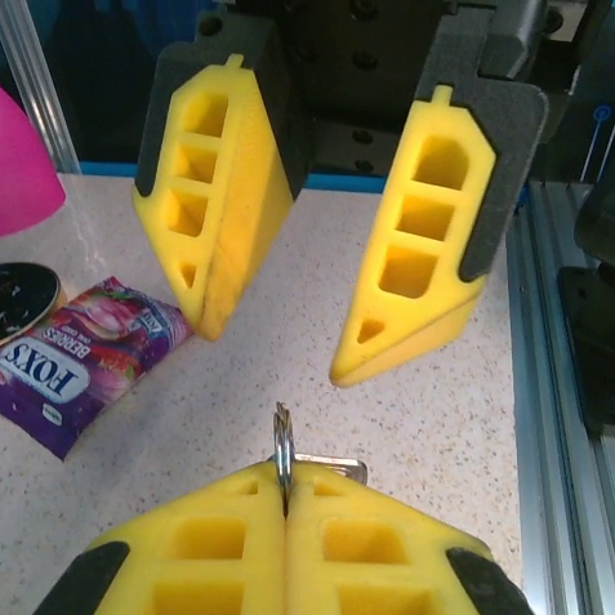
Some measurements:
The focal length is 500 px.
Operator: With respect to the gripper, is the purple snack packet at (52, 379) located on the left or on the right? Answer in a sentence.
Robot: To line up with the purple snack packet at (52, 379), the gripper must shift left.
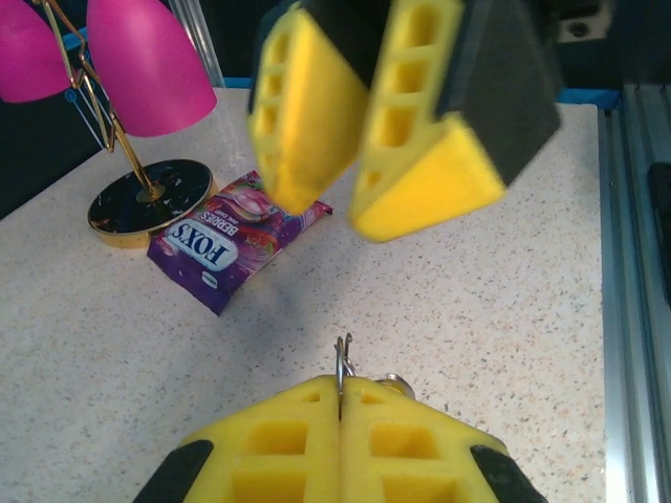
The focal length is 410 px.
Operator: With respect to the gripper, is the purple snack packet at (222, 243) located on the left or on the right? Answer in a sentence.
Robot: To line up with the purple snack packet at (222, 243), the gripper must shift left.
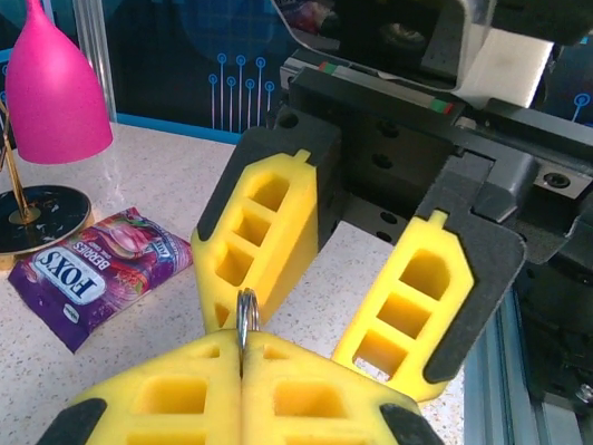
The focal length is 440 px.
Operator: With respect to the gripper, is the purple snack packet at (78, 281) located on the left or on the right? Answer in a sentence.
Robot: To line up with the purple snack packet at (78, 281), the gripper must shift left.
